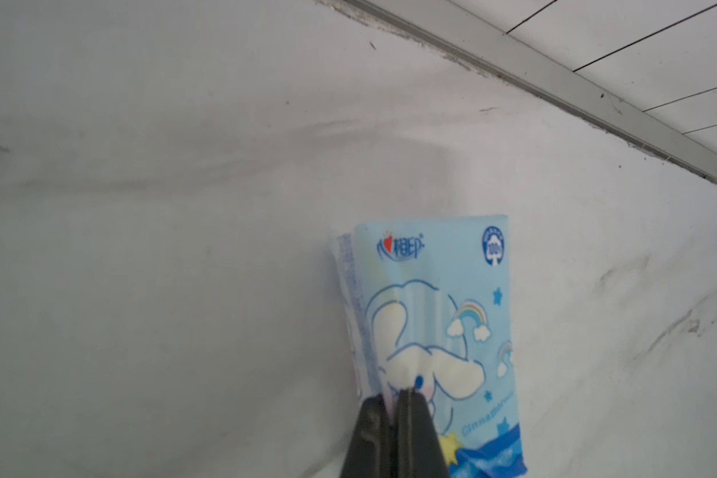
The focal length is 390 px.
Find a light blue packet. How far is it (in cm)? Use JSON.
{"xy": [422, 272], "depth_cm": 10.1}
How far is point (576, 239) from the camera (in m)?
0.177
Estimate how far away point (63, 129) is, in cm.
8.5
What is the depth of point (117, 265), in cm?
8.6
